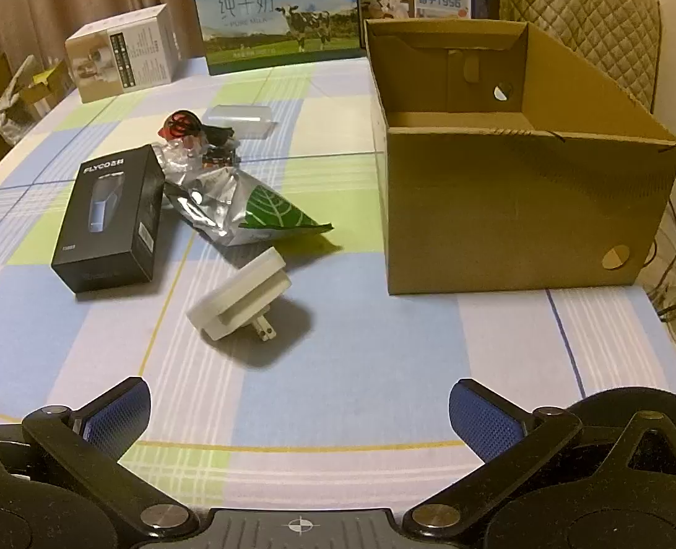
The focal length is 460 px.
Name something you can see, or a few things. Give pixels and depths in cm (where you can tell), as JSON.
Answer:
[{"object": "white plug-in night light", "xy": [242, 305], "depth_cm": 27.9}, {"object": "padded chair", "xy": [580, 11], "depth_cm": 71.5}, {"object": "silver foil bag", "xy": [233, 209], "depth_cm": 36.8}, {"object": "black FLYCO shaver box", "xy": [112, 218], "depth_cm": 34.7}, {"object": "black cable", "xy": [187, 125]}, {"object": "open cardboard box", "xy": [524, 190], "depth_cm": 27.6}]

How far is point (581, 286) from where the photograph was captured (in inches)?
12.98

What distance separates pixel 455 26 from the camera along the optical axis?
19.34 inches

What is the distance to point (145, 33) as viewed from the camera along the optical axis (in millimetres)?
673

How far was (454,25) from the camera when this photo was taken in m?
0.490

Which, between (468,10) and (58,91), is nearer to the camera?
(468,10)

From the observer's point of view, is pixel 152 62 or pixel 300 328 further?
pixel 152 62

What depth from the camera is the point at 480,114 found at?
0.566m

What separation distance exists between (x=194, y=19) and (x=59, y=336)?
1.571 meters

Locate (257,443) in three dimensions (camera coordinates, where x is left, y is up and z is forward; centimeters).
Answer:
(4.6, -10.0, 25.8)

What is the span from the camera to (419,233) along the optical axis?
11.90 inches

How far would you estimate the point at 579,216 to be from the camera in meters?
0.286

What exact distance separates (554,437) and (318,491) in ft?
0.612

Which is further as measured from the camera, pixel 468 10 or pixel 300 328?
pixel 468 10

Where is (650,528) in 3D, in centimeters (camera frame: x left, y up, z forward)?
(-4.6, -3.6, 4.8)

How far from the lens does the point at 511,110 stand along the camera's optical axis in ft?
1.856

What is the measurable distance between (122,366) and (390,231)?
0.691 ft

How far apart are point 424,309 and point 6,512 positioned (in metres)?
0.303
